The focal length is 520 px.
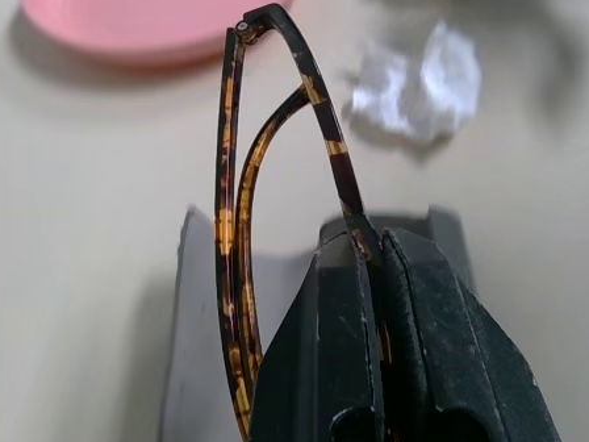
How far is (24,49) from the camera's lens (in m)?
0.34

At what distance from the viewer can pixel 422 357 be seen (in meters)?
0.06

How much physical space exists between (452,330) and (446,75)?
0.21m

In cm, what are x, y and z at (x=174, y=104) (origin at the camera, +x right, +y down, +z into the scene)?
(-6.7, -6.6, 29.4)

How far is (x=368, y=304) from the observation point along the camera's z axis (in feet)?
0.23

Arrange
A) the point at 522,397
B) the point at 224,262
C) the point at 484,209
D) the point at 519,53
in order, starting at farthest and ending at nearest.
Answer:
the point at 519,53
the point at 484,209
the point at 224,262
the point at 522,397

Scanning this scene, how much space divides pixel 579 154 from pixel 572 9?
0.12 metres

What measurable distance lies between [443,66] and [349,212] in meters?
0.18

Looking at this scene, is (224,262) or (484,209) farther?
(484,209)

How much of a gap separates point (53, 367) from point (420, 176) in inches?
7.05

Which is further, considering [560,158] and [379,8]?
[379,8]

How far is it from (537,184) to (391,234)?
185 millimetres

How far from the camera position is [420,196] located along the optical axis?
0.24m

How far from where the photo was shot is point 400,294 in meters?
0.07

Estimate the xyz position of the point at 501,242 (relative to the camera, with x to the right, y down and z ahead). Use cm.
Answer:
(9.1, 1.0, 22.3)

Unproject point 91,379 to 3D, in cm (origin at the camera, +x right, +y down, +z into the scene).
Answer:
(-7.8, 6.1, 20.5)

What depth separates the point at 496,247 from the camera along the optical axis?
0.22 metres

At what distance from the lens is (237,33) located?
130mm

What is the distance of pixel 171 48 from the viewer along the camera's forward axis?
291mm

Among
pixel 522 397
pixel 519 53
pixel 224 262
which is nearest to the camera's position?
pixel 522 397

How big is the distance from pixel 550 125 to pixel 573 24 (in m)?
0.09

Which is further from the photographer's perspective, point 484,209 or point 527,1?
point 527,1

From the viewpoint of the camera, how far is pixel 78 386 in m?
0.20
